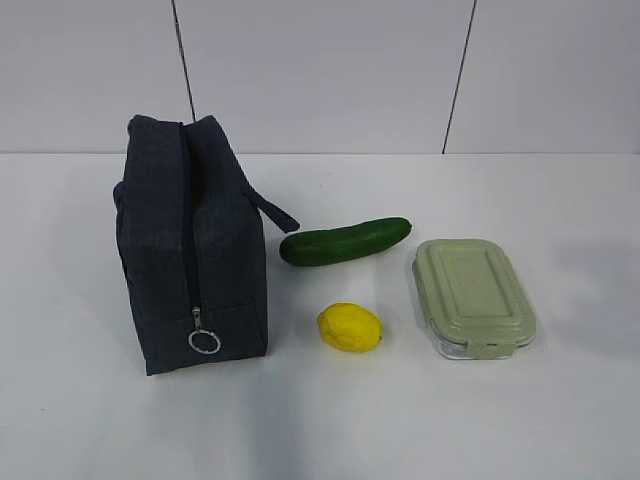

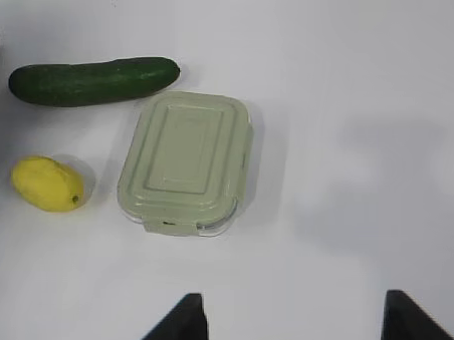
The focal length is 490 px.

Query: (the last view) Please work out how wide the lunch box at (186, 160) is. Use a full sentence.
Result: The physical width of the lunch box at (186, 160) comes out to 10.7cm.
